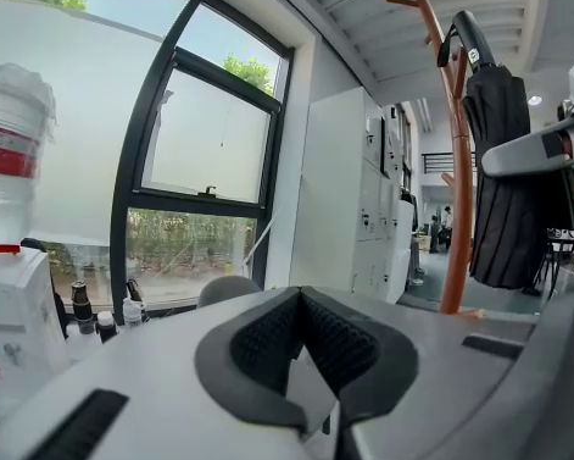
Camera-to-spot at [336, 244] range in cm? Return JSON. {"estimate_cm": 97.5}
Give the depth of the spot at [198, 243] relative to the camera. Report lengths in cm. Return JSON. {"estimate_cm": 111.3}
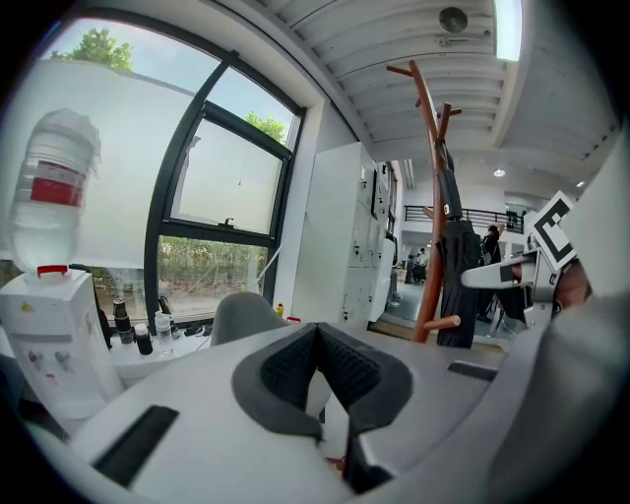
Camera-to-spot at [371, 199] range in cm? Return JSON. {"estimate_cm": 113.0}
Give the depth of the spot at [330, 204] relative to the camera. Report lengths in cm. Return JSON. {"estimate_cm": 101.8}
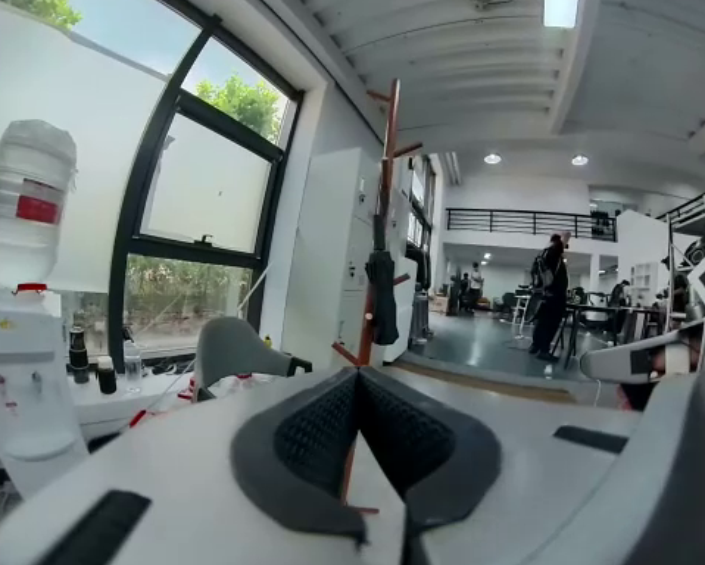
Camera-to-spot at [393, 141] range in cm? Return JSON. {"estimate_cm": 58.1}
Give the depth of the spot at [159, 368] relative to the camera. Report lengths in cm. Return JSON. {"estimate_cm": 97.8}
